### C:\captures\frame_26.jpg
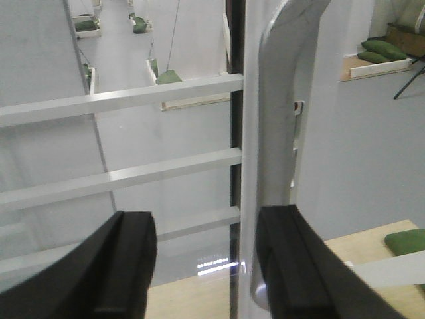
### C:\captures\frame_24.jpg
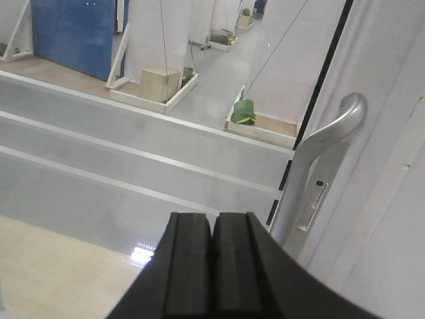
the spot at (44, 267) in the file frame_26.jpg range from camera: 29.4 centimetres
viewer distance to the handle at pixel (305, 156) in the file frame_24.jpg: 36.7 centimetres
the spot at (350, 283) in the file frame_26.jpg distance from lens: 7.7 centimetres
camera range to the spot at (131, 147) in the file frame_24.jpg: 47.2 centimetres
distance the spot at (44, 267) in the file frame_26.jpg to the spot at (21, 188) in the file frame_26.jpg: 7.3 centimetres
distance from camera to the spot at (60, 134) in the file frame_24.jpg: 49.3 centimetres
